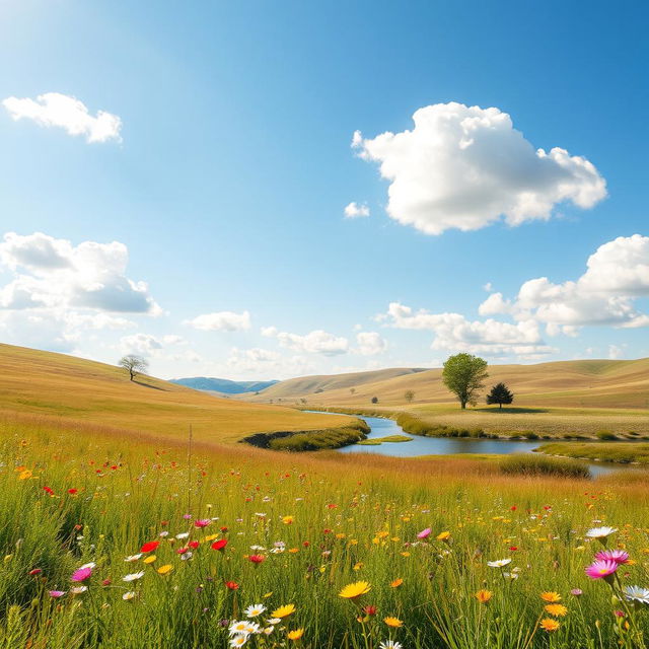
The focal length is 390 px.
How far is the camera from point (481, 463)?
25.4 meters

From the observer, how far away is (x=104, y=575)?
2895mm

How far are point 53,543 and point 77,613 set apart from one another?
4.91 feet

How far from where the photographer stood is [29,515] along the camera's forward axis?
3.52 metres

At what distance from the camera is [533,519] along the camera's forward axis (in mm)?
6352

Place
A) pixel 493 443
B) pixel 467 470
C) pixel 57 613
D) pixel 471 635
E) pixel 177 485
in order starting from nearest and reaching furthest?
pixel 471 635 < pixel 57 613 < pixel 177 485 < pixel 467 470 < pixel 493 443

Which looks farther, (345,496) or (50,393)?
(50,393)

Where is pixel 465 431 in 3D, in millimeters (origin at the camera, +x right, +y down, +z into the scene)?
(21687, 16402, 60375)

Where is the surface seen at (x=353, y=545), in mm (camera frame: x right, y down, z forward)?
(274, 2094, 3738)

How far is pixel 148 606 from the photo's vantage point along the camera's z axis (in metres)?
2.10

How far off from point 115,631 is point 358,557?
199 cm

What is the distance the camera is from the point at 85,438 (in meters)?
14.5

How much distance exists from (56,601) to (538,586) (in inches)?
117

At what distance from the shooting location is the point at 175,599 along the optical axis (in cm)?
217

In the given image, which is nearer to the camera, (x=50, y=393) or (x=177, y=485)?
(x=177, y=485)

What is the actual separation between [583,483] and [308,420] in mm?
50593

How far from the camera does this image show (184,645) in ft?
6.75

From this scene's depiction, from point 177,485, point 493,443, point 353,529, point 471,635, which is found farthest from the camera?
point 493,443

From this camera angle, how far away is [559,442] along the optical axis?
4909cm

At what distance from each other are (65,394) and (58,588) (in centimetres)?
6190

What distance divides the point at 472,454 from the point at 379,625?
40894 mm

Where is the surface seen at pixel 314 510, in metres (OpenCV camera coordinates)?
(-0.12, 2.35, 4.98)

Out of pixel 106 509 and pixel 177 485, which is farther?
pixel 177 485
